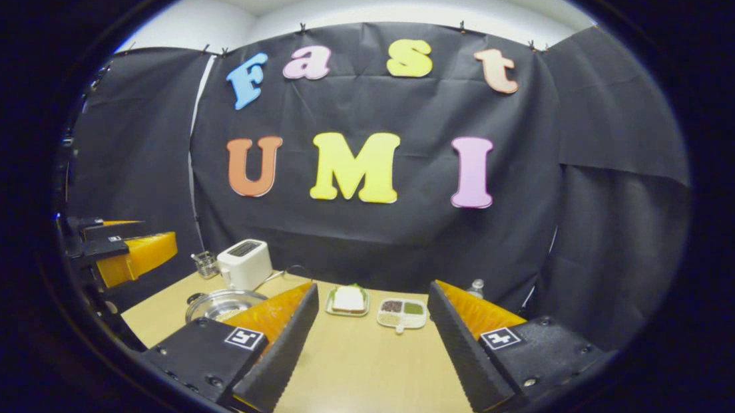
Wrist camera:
the spot at pixel (395, 194) depth estimate (inches) ... 33
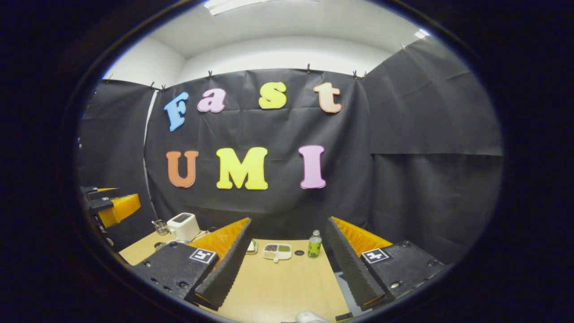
the spot at pixel (376, 129) depth estimate (inches) ... 33
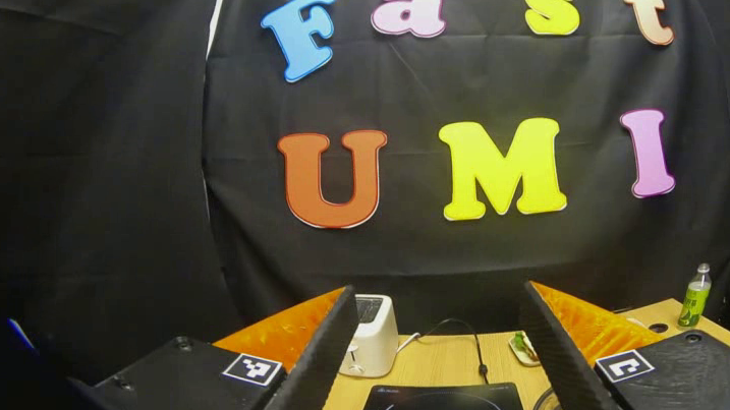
the spot at pixel (518, 16) depth estimate (inches) ... 27
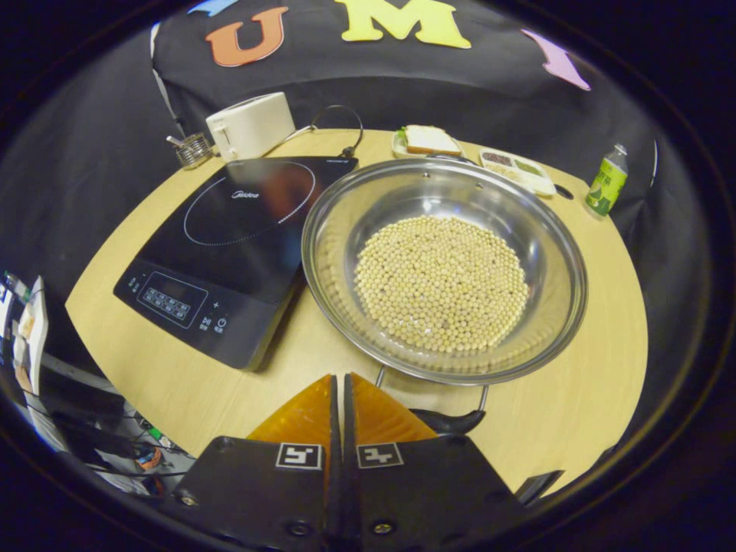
the spot at pixel (355, 118) depth estimate (inches) ... 24
